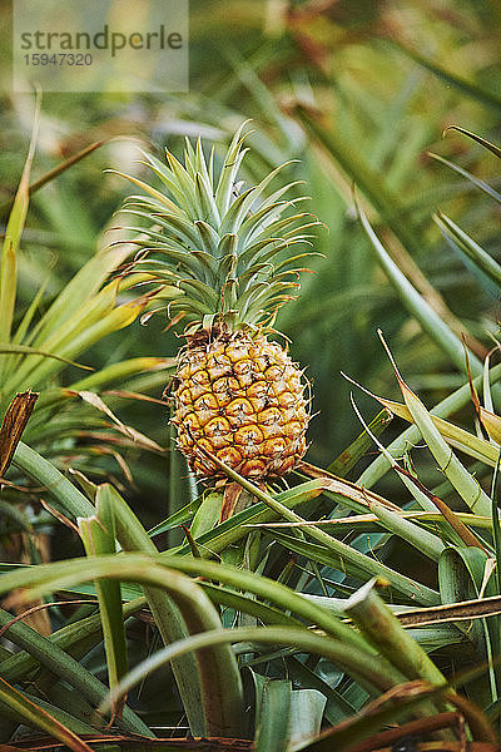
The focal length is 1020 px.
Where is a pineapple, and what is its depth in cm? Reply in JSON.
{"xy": [227, 310], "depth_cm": 89.5}
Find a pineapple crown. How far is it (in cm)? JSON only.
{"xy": [218, 238], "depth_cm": 88.2}
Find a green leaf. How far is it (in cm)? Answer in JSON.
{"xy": [108, 590], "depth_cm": 70.4}
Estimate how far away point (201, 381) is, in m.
0.868
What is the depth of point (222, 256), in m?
0.885
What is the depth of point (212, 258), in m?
0.866
